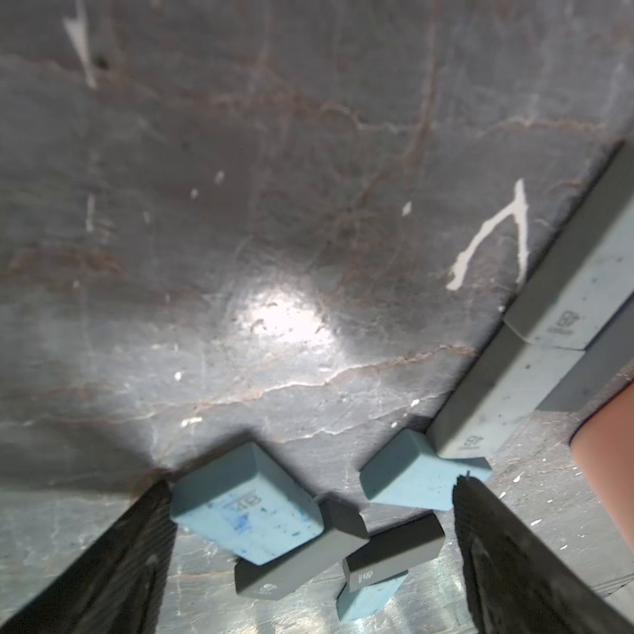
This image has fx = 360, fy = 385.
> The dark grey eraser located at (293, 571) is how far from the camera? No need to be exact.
In camera coordinates, the dark grey eraser located at (293, 571) has a depth of 126 millimeters.
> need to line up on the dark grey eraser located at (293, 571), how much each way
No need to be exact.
Centering the claw on the dark grey eraser located at (293, 571) means moving it 8 millimeters to the left and 49 millimeters down.
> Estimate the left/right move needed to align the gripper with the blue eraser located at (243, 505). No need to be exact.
I need to move sideways to line up with the blue eraser located at (243, 505), and the move is 19 millimeters to the left.
